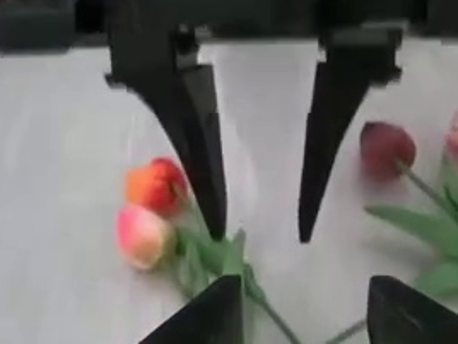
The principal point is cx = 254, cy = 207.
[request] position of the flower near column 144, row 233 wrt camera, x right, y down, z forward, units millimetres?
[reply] (-68, 16, 340)
